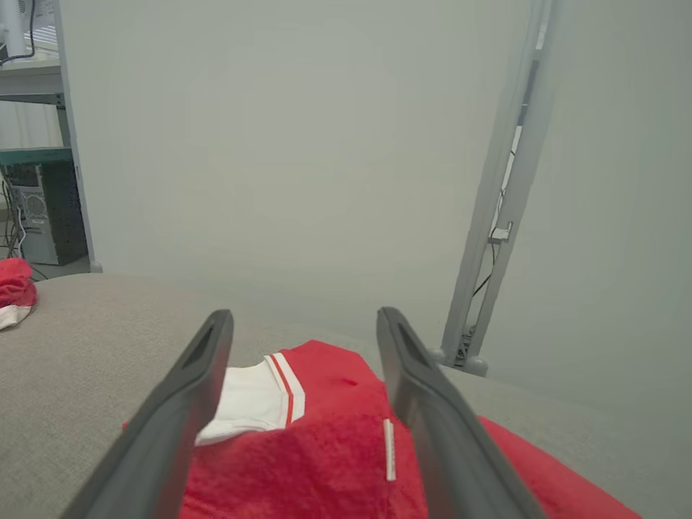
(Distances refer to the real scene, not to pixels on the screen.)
| Euclidean the spot at (112,219)–the spot at (299,145) | 561mm |
| the spot at (20,403) z distance from camera | 256mm |
| distance from camera to the spot at (299,145) | 666mm |
| Euclidean the spot at (494,50)–the spot at (20,403) | 710mm |
| the spot at (551,227) camera range | 591mm |
| depth at the spot at (112,219) | 849mm |
| d(the spot at (551,227), the spot at (599,480)) | 390mm |
| the spot at (599,480) depth | 293mm |
